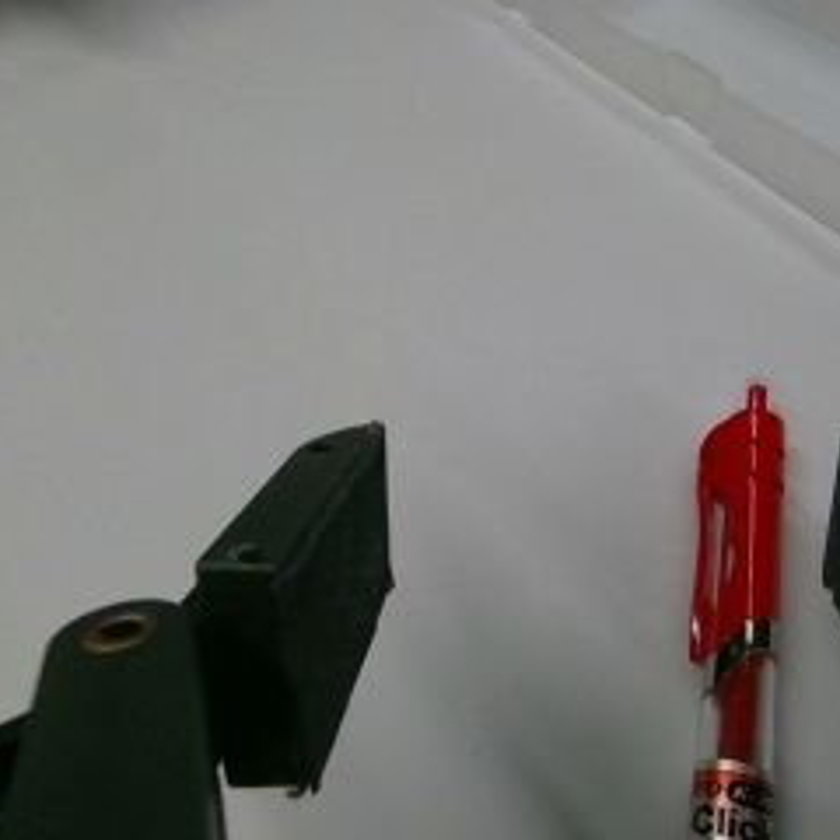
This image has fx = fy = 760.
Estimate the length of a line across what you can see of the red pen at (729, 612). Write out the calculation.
Actual span ≈ 1.4 cm
Edge pixels: (695, 611), (779, 614)
Apparent span = √((779 - 695)² + (614 - 611)²) = 84 px
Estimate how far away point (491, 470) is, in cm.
16.1
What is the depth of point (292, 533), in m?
0.07
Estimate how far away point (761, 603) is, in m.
0.13
